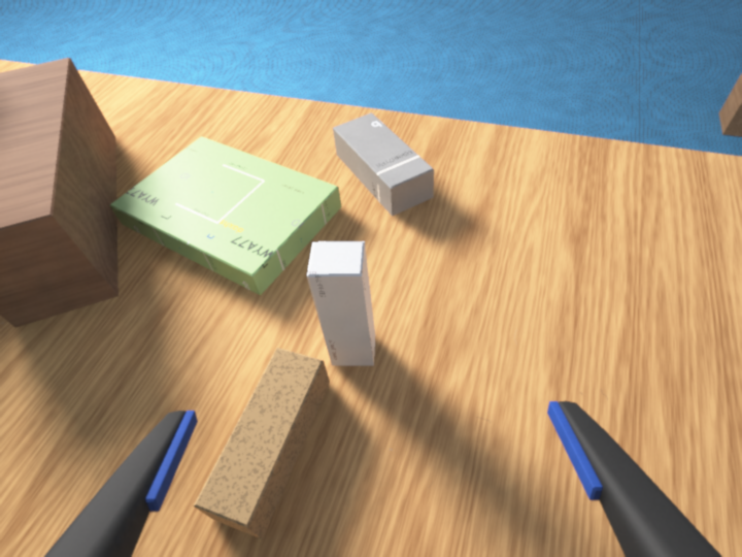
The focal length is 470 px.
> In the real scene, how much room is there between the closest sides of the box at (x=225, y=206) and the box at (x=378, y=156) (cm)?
Approx. 2.2 centimeters
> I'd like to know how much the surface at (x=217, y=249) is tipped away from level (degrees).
Approx. 0 degrees
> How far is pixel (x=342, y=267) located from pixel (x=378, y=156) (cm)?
Approx. 13.7 centimeters
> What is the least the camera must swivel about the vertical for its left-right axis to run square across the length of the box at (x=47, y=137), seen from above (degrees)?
Approx. 15 degrees
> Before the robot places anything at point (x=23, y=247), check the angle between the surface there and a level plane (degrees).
Approx. 90 degrees
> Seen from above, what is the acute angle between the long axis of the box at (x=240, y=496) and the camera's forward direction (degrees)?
Approx. 24 degrees
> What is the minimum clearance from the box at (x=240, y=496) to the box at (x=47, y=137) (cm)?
Approx. 11.2 centimeters
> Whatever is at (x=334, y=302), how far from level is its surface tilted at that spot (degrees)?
Approx. 90 degrees
